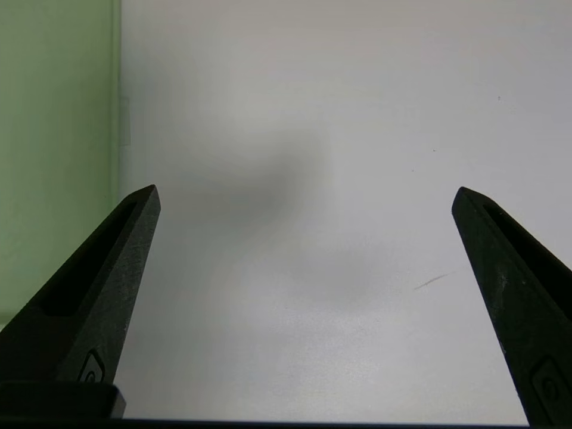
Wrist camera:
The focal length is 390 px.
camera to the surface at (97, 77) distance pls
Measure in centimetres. 24.0 centimeters
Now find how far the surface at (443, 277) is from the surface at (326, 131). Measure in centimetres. 12.3 centimeters
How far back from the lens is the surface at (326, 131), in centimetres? 25.5 centimeters
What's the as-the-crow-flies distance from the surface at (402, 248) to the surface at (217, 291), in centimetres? 12.3 centimeters
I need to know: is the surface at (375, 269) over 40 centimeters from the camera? No
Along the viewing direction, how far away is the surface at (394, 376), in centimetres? 25.0 centimeters
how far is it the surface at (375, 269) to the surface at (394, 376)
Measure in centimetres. 7.0 centimeters
